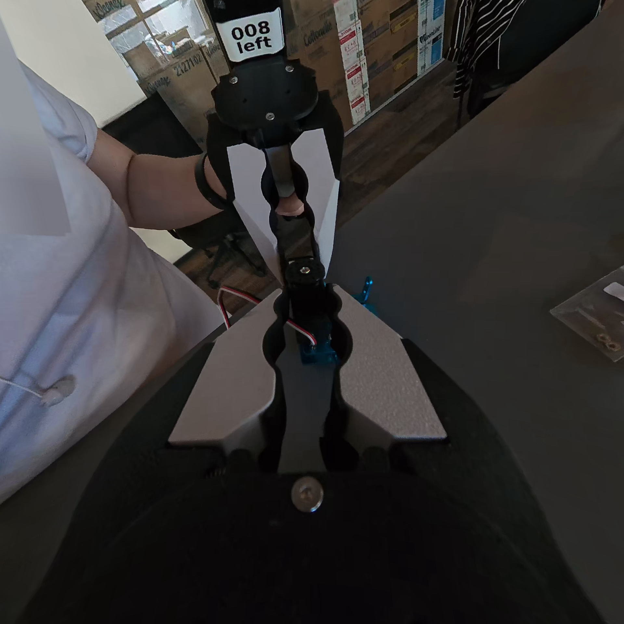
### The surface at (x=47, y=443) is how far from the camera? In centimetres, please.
The surface at (x=47, y=443) appears at a camera distance of 20.6 cm.

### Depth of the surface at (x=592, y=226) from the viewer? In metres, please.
From the viewpoint of this photo, the surface at (x=592, y=226) is 0.191 m away.

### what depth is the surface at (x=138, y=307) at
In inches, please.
The surface at (x=138, y=307) has a depth from the camera of 9.2 in.

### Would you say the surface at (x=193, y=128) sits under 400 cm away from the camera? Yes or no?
Yes

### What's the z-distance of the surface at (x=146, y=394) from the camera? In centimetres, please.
Measured from the camera, the surface at (x=146, y=394) is 22.8 cm away.

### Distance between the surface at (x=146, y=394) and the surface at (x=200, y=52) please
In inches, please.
Between the surface at (x=146, y=394) and the surface at (x=200, y=52), the distance is 91.6 in.

